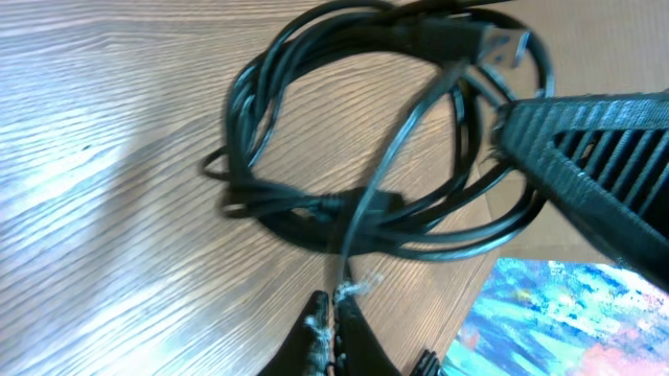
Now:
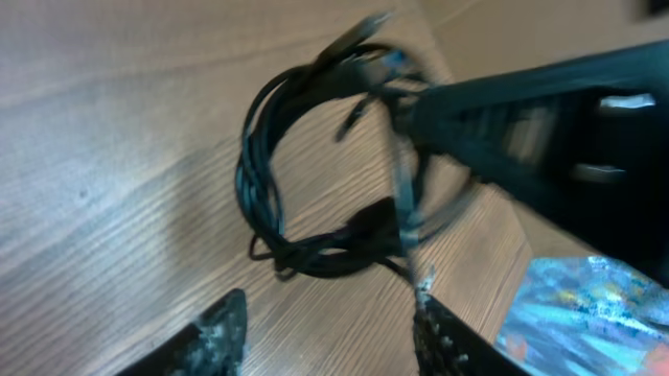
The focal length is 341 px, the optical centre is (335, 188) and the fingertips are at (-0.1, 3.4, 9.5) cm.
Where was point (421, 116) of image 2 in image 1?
[513, 129]
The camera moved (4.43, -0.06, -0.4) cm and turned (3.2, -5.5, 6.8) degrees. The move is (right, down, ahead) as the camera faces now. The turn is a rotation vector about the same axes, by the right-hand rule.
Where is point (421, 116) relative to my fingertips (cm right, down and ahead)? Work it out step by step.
In image 1: (513, 129)
Lens distortion: small
Without the rotation = (513, 129) rotated by (-3.2, 5.5, -6.8) degrees = (547, 122)
Shift in x = 547 − 421 = 126 px
Pixels from centre = 547 − 335 = 212 px
Depth = (focal length × move right − pixels from centre × move ahead) ÷ shift = (341 × 4.43 − 212 × (-0.4)) ÷ 126 = (1510.63 − (-84.8)) ÷ 126 = 1595.43 ÷ 126 = 12.7 cm
Right of the camera = (x − centre x) × depth ÷ focal length = (421 − 335) × 12.7 ÷ 341 = 3.2 cm
Down from the camera = (y − centre y) × depth ÷ focal length = (116 − 188) × 12.7 ÷ 341 = -2.7 cm
Offset = (right, down, depth) − fingertips = (3.2, -2.7, 12.7) − (-0.1, 3.4, 9.5) = (3.3, -6.1, 3.2) cm
Between the fingers? no
